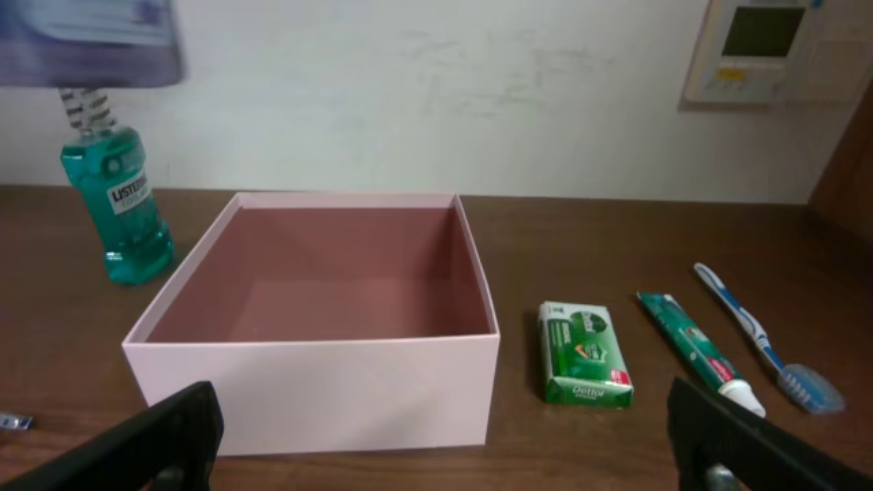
If the gripper needs to reach the toothpaste tube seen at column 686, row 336, does it go left or right from the camera's viewpoint?

right

To centre the toothpaste tube in a zoomed-in view, which direction should the view window pan, right or left?

right

